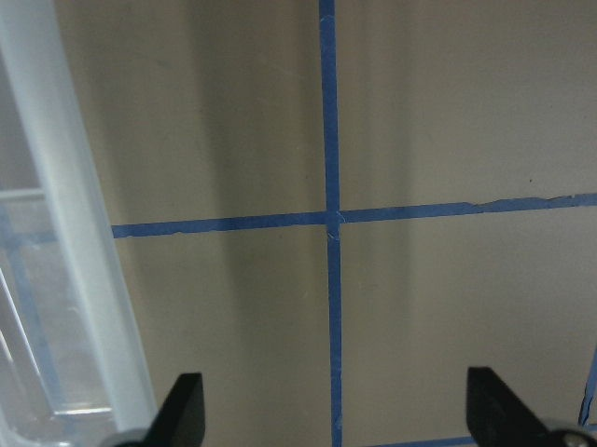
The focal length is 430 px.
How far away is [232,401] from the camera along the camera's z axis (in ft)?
1.255

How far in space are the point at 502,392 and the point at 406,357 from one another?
10.32 inches

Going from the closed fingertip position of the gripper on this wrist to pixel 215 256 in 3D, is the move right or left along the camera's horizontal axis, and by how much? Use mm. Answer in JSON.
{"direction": "left", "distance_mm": 76}

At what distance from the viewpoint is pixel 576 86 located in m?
0.300

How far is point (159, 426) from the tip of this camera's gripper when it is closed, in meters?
0.068

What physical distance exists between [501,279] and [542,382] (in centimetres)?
12.3

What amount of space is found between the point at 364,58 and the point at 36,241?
26.7cm

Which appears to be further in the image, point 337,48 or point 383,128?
point 383,128

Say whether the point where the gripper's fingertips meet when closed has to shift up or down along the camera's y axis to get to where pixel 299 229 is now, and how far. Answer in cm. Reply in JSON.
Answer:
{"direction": "up", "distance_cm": 5.3}

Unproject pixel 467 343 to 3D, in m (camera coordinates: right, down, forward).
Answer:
(0.144, 0.104, 0.375)

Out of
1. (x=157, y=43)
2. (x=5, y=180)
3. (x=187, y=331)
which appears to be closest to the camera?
(x=157, y=43)

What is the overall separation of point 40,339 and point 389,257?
28.6 cm

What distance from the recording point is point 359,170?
31.3 cm

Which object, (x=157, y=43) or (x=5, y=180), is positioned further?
(x=5, y=180)

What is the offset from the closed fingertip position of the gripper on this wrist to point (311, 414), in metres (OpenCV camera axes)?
(-0.002, 0.116, 0.233)

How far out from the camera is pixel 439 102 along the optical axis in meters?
0.299

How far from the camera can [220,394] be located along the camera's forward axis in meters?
0.379

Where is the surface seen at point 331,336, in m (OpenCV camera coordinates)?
(0.026, 0.095, 0.364)

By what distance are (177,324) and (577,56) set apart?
13.88 inches

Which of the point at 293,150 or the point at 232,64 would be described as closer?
the point at 232,64

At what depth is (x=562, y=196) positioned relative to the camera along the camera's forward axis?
0.330 meters

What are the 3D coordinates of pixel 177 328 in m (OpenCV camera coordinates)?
(-0.100, 0.085, 0.352)

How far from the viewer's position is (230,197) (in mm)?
315

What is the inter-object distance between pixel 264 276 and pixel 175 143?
0.391ft

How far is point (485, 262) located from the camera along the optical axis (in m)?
0.346

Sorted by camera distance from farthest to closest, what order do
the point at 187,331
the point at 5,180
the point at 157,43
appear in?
the point at 187,331 > the point at 5,180 > the point at 157,43

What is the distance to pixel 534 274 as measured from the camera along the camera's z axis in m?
0.354
